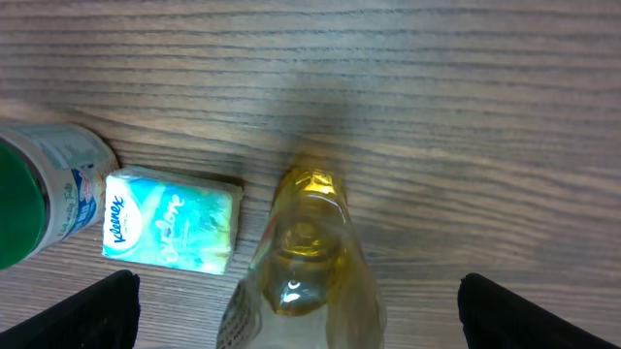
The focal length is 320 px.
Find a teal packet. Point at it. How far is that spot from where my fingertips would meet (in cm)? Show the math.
Where the fingertips would meet: at (306, 288), depth ~ 9.5 cm
Teal packet: at (171, 214), depth ~ 17.6 cm
Ahead = object depth - fingertip depth = 17.6 - 9.5 = 8.1 cm
Right of the fingertips ~ -7.6 cm
Down from the fingertips ~ -1.2 cm
Straight-line distance = sqrt(ahead**2 + right**2 + down**2) = sqrt(8.1**2 + (-7.6)**2 + (-1.2)**2) = 11.2 cm
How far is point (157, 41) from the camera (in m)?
0.184
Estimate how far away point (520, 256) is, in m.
0.207
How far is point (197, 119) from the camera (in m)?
0.193
